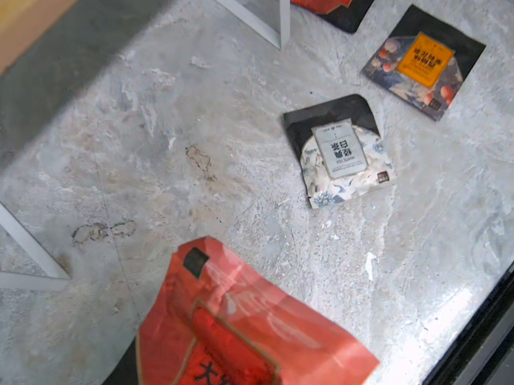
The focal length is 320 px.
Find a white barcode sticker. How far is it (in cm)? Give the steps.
Pixel: (337, 139)
Opposite edges: (331, 123), (350, 174)
Apparent span = sqrt((350 - 331)^2 + (174 - 123)^2) = 54 px
True span: about 4.8 cm
Depth = focal length * true span / apparent span = 320 * 4.8 / 54 = 28.4 cm
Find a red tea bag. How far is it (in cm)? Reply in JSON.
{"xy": [232, 343], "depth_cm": 9.3}
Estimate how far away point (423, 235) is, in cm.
27.2
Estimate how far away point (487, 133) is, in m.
0.29
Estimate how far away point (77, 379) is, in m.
0.26
